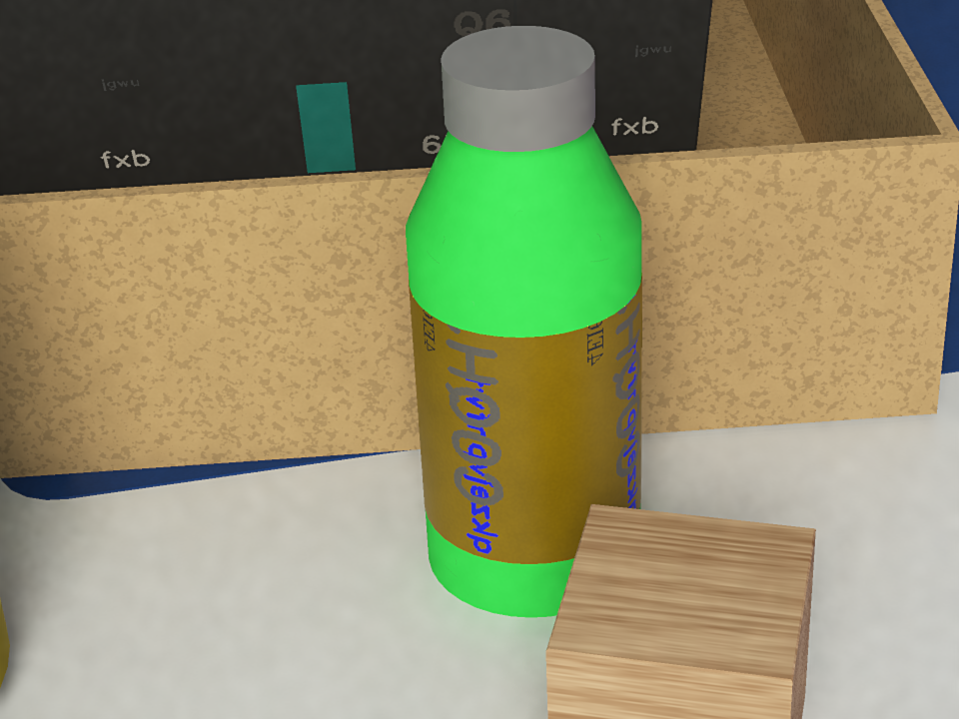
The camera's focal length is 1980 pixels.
The distance of the bottle located at (522, 322) from the block located at (682, 619) is about 68 millimetres.
The distance between the lens and the bottle located at (522, 322) is 391 millimetres.
The real-world distance between the surface at (829, 365) and the surface at (253, 189) is approximately 146 millimetres.
Comparing the block located at (682, 619) with the surface at (253, 189), the object at greater depth is the surface at (253, 189).
As for the surface at (96, 87) and the surface at (558, 57), the farther away is the surface at (96, 87).
The Euclidean distance from the surface at (558, 57) to the surface at (324, 449) measures 139 millimetres.
In this image, the depth of the surface at (654, 370) is roughly 478 millimetres.
From where the picture was taken, the surface at (829, 365) is about 480 millimetres away.
